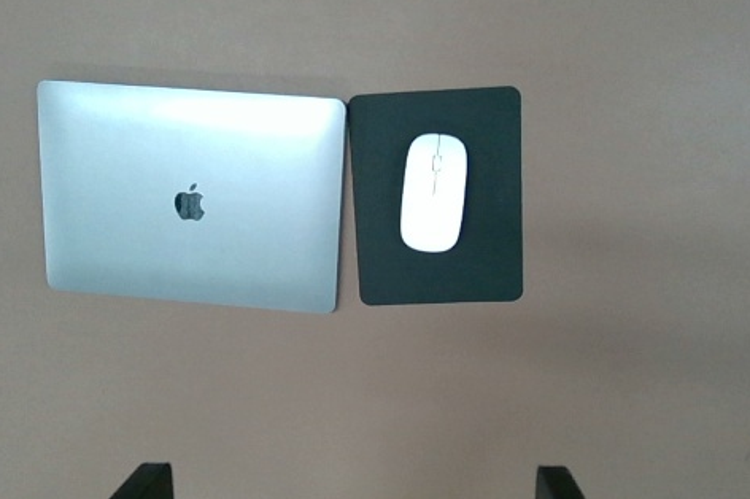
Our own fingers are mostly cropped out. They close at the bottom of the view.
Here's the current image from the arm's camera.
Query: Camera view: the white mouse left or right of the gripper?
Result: right
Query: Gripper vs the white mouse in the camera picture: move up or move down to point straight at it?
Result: up
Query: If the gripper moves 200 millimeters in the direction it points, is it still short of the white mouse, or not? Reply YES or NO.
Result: YES
